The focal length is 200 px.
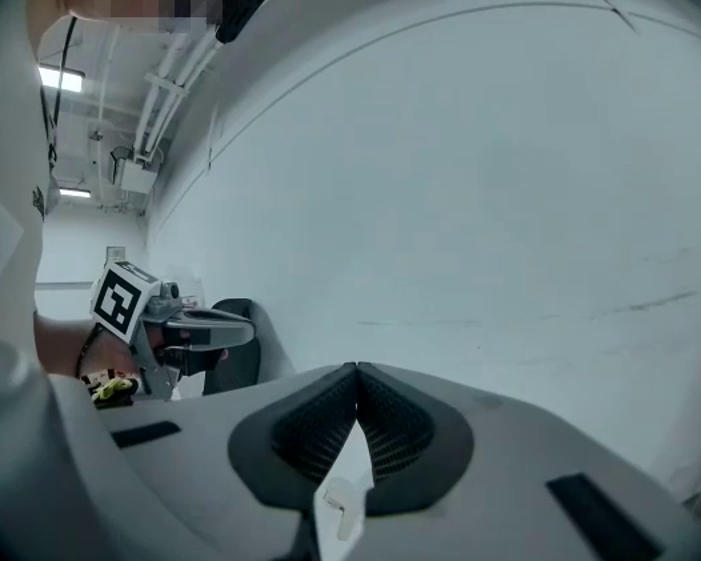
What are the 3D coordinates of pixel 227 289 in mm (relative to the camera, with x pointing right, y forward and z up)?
(-672, 1004, -56)

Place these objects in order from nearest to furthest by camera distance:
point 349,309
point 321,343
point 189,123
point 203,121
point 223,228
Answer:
1. point 349,309
2. point 321,343
3. point 223,228
4. point 203,121
5. point 189,123

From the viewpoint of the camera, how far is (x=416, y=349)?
1.654ft

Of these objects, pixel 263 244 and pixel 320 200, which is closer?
pixel 320 200

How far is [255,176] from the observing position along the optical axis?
834 millimetres

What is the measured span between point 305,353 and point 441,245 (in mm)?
584

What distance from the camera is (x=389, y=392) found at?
0.082 metres

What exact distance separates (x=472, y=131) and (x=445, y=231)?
0.274 m

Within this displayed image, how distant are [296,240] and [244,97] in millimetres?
1190

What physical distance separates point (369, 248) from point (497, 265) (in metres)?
0.328

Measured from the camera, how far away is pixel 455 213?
43.1 cm

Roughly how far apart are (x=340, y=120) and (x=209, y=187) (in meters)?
1.075

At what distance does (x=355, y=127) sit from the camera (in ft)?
1.808

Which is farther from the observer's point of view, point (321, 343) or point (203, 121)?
point (203, 121)

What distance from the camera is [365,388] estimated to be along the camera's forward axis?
0.098 m

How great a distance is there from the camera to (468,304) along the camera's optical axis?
16.97 inches

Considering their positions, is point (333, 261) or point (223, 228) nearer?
point (333, 261)

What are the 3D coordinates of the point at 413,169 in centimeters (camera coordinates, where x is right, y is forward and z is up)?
(16.7, 47.3, 29.1)

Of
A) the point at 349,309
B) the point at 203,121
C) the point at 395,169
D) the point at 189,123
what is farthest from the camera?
the point at 189,123

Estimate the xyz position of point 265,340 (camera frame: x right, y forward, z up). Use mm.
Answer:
(-374, 841, -267)

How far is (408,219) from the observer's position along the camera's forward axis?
19.41 inches

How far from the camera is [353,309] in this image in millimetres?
596

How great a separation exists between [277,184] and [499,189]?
764 millimetres
